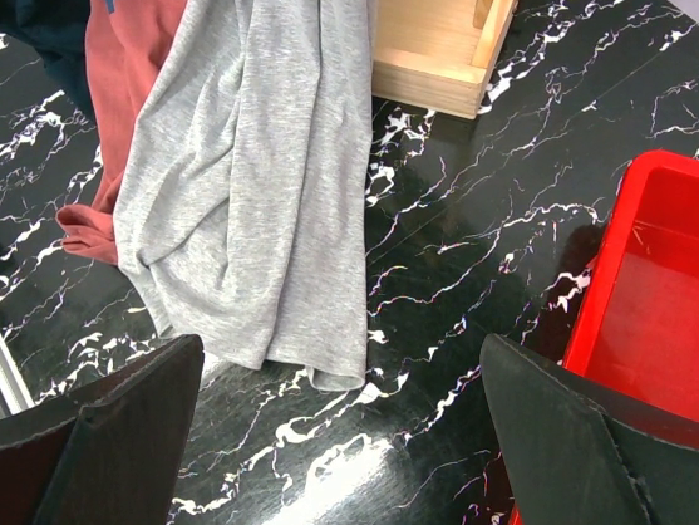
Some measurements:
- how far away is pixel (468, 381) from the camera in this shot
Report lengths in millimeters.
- 396 mm.
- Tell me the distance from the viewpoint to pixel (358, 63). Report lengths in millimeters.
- 410 mm.
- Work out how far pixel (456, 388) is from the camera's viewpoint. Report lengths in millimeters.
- 395 mm.
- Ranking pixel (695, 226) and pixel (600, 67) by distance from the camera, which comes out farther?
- Pixel (600, 67).
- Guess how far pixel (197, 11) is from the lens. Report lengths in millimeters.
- 379 mm.
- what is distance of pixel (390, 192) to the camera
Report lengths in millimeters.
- 454 mm.
